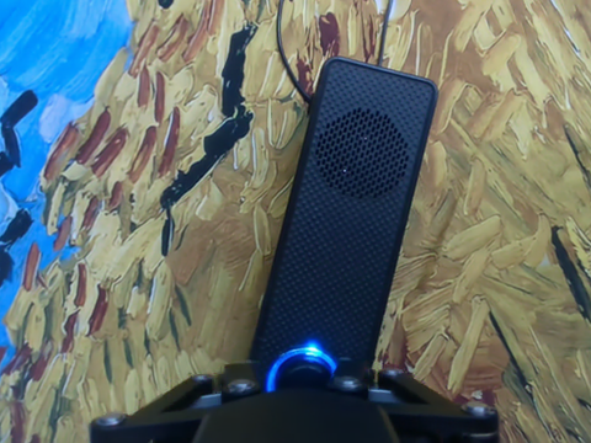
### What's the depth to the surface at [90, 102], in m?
0.305

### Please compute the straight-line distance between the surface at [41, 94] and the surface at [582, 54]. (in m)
0.314

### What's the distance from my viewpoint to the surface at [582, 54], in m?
0.335

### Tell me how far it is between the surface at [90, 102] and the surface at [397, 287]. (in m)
0.200

